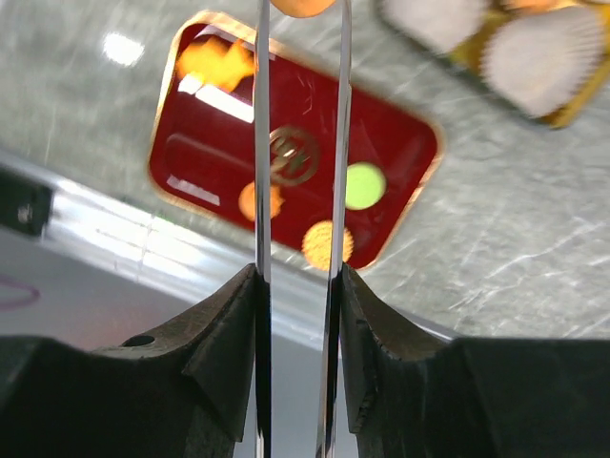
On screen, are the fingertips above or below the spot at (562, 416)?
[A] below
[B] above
[B] above
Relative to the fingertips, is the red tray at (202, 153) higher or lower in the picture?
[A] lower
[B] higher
[B] higher
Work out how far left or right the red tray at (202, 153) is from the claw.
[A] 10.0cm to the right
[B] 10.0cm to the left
[B] 10.0cm to the left
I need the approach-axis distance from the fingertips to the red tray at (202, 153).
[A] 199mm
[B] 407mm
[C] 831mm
[A] 199mm
